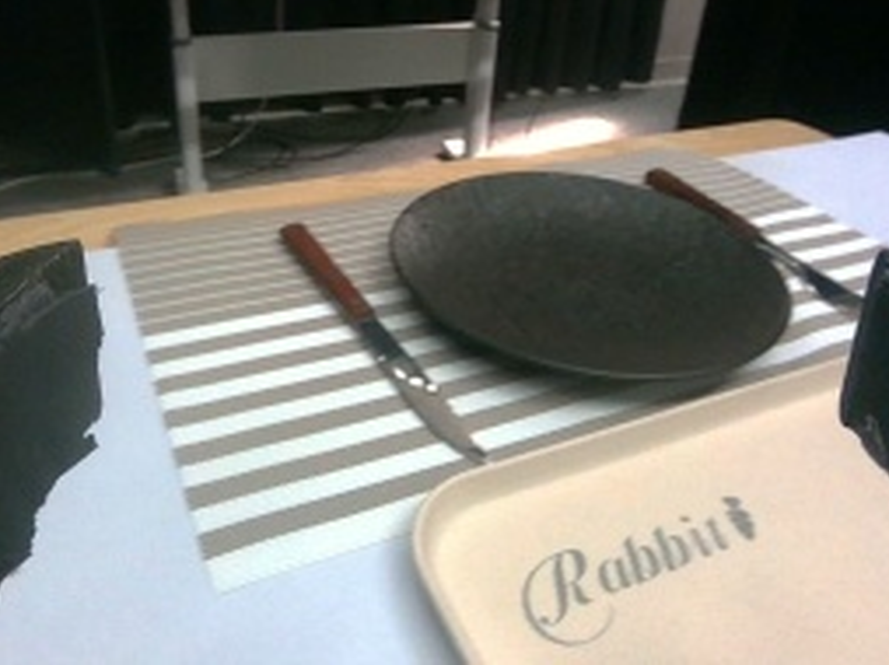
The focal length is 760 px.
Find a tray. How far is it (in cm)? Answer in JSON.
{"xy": [694, 537], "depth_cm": 27.3}
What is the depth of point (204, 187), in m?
1.84
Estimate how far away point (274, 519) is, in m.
0.27
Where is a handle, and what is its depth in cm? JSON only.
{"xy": [299, 236], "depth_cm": 43.8}
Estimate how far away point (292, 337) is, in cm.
36.8
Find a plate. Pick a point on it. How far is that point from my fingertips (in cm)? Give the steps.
Where the fingertips would meet: pixel (463, 296), depth: about 11.4 cm
Plate: pixel (586, 274), depth: about 41.9 cm
Forward = object depth - fingertip depth = 41.9 - 11.4 = 30.5 cm
Right of the fingertips: about 9.3 cm
Down from the fingertips: about 0.8 cm
Total distance = sqrt(forward^2 + right^2 + down^2) = sqrt(30.5^2 + 9.3^2 + 0.8^2) = 31.9 cm
